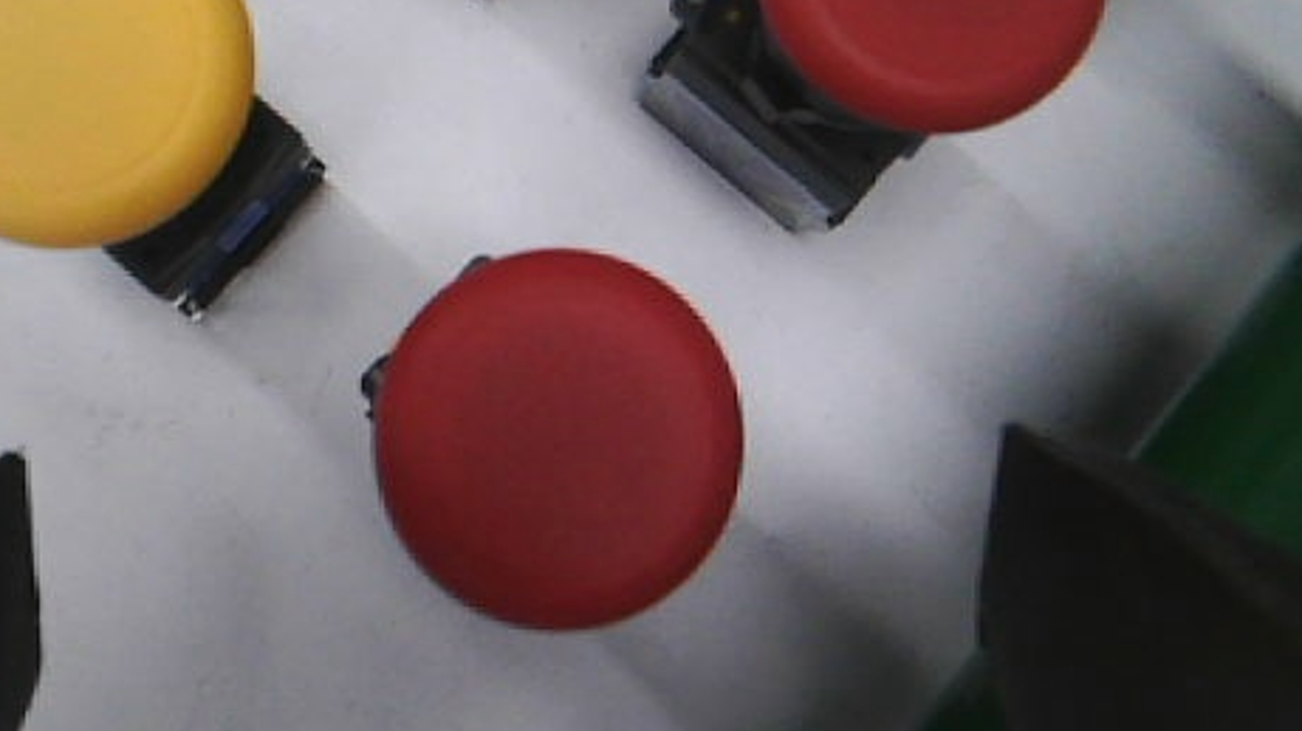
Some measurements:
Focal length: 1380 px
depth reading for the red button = 5.5 inches.
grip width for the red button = 1.5 inches.
